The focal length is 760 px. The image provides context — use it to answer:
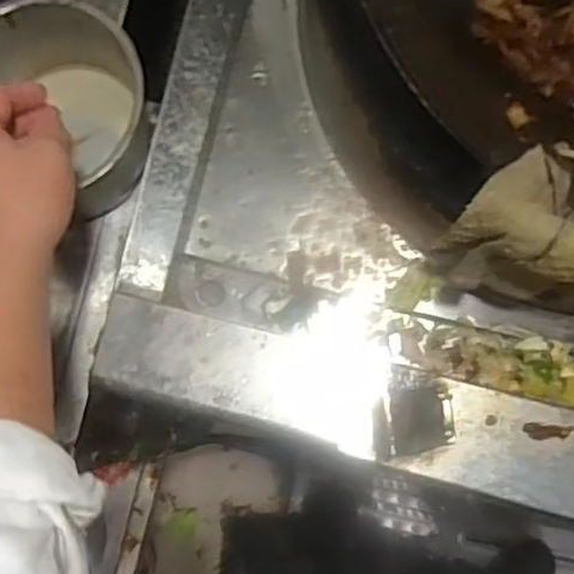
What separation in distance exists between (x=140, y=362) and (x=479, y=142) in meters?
0.30

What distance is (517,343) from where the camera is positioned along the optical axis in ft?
2.13

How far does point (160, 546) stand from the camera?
1.36m

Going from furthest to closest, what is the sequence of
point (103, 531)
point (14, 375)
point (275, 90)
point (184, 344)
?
1. point (103, 531)
2. point (275, 90)
3. point (184, 344)
4. point (14, 375)

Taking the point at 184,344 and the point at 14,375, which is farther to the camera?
the point at 184,344

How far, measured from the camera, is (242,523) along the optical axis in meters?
1.34

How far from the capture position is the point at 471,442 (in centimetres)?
58.8

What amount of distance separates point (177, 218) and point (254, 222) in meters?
0.07

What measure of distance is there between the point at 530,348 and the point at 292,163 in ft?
0.84

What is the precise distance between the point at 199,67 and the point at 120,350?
24.3 centimetres

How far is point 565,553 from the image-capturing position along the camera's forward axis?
132.6 centimetres

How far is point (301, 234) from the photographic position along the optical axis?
66.4 cm

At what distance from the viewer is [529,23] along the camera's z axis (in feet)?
2.02

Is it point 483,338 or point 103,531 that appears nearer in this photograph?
point 483,338

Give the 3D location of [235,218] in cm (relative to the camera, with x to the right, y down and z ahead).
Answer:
(-4.6, -5.6, 66.8)

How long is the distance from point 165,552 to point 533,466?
3.124ft

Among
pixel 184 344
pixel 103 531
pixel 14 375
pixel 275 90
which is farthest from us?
pixel 103 531

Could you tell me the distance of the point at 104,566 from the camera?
3.188 ft

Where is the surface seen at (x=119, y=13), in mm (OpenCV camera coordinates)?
(-139, -220, 650)

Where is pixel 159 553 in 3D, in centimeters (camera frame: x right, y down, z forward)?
(-24.0, 50.1, 135.5)

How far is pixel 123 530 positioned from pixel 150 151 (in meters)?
0.57

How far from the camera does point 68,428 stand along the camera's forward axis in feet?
2.01

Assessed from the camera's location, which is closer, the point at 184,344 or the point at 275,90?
the point at 184,344
